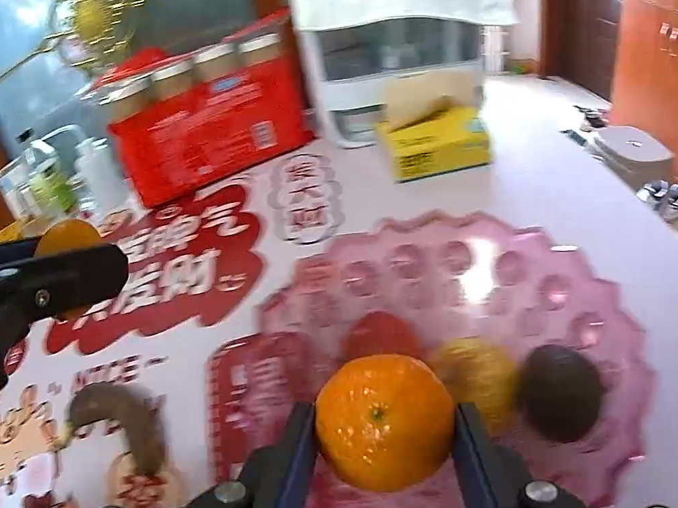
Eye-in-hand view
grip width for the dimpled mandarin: 0.038 m
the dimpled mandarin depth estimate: 0.099 m
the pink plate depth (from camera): 0.348 m
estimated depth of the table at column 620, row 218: 0.427 m
